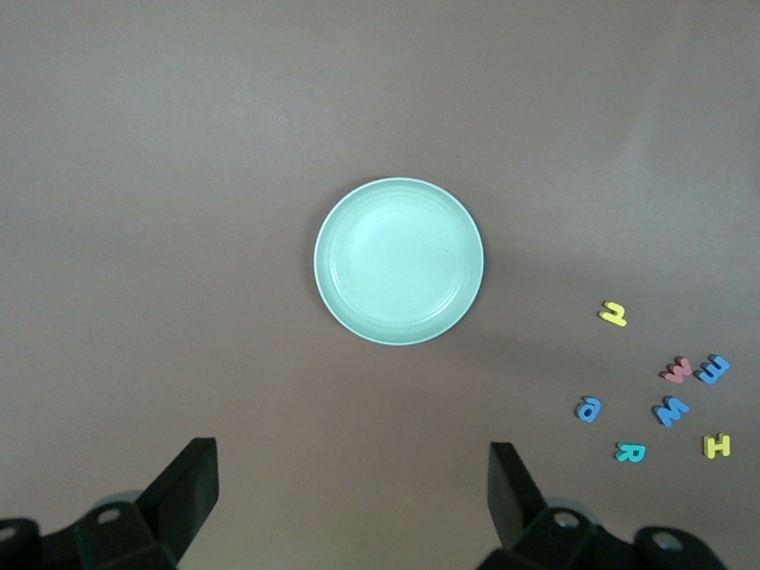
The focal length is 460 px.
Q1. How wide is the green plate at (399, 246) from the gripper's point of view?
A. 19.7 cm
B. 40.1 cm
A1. A

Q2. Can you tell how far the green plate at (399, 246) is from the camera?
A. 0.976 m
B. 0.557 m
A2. B

